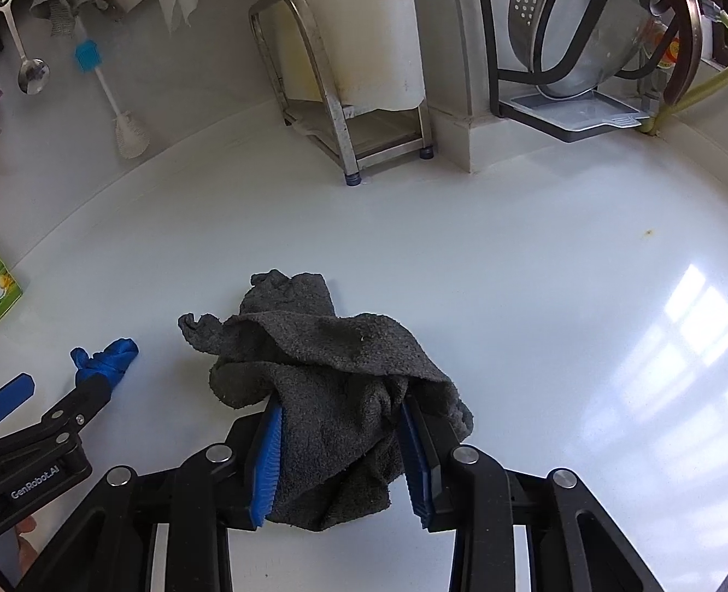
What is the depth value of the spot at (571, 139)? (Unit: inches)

6.9 inches

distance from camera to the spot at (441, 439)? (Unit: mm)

82 millimetres

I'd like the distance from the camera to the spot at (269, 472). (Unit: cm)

7.4 centimetres

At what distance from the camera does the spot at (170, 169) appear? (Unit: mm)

363 millimetres

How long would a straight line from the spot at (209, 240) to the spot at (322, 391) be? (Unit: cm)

20.2 centimetres

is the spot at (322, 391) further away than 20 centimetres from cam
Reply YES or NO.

NO

